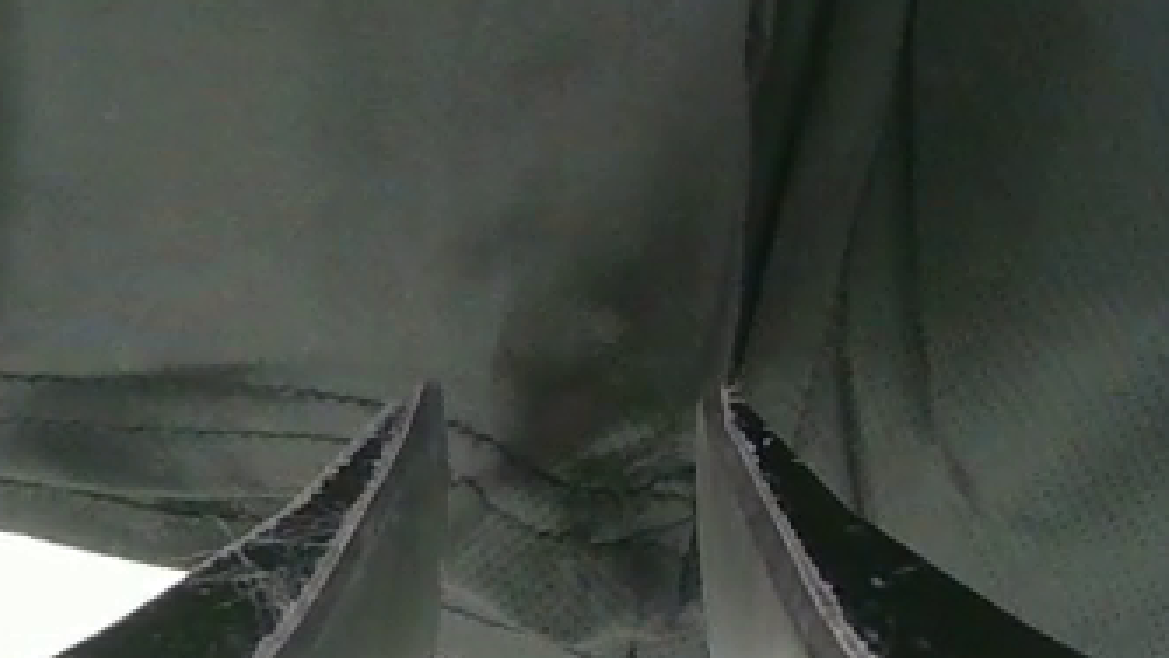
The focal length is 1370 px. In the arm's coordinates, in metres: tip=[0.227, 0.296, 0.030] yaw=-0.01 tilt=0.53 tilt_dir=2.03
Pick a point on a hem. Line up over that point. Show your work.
Hem: pixel (575, 498)
Going straight down, the gripper lands at: (599, 368)
Offset right in the image ~ -0.004 m
Offset up in the image ~ -0.019 m
Image right, in the arm's axes = (cos(yaw), sin(yaw)) = (cos(-0.01), sin(-0.01)) = (1.000, -0.010)
Image up, in the arm's axes = (-sin(yaw), cos(yaw)) = (0.010, 1.000)
Move = offset right * image right + offset up * image up = -0.004 * (1.000, -0.010) + (-0.019) * (0.010, 1.000) = (-0.004, -0.019) m
Goal = tip + move = (0.227, 0.296) + (-0.004, -0.019) = (0.223, 0.277) m
Length of the move = sqrt((-0.004)**2 + (-0.019)**2) = 0.019 m
Lined up already (within 0.02 m)? 0.019 < 0.02, so yes
